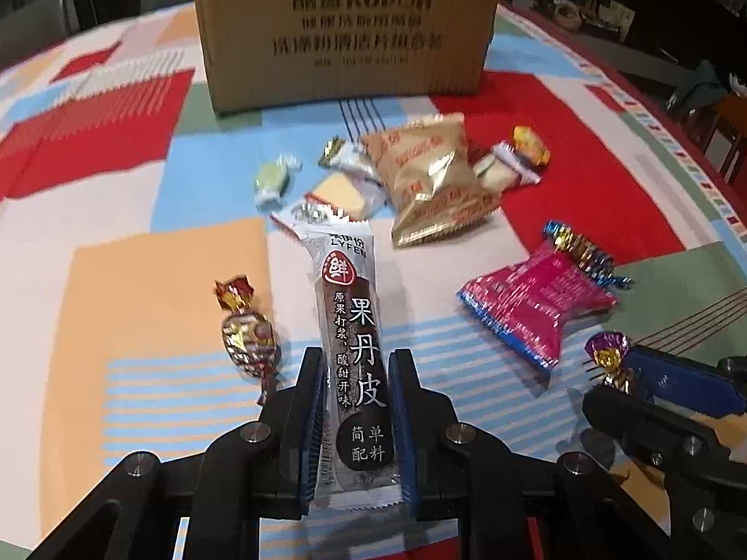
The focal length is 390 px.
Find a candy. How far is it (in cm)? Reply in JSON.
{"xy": [247, 333], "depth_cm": 15.6}
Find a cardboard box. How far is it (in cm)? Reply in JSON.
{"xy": [307, 11], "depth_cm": 23.0}
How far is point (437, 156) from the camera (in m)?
0.20
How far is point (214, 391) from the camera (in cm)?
15.5
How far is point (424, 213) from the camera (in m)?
0.20
